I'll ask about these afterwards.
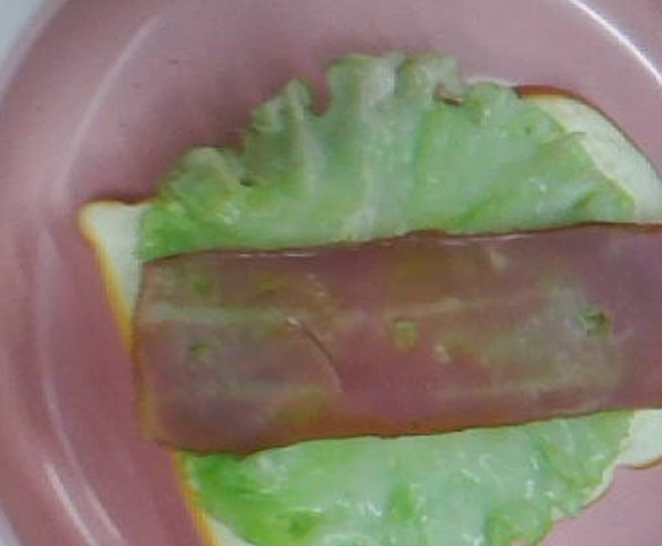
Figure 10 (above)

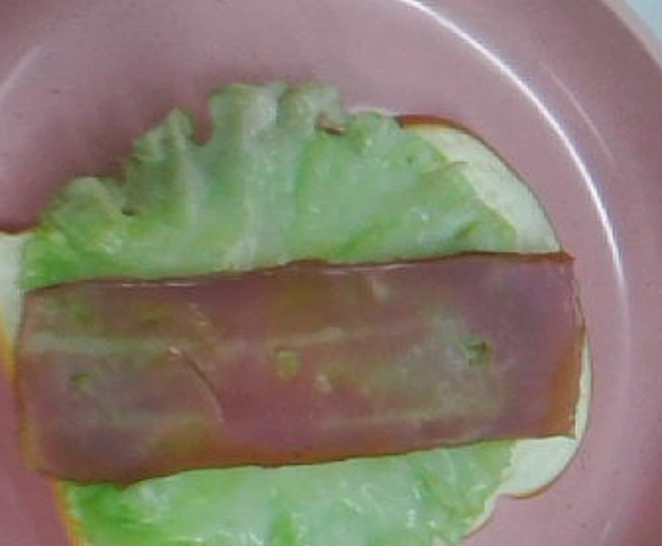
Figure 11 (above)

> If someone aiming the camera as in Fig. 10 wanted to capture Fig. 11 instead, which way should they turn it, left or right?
right
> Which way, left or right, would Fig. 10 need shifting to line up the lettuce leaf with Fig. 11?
left
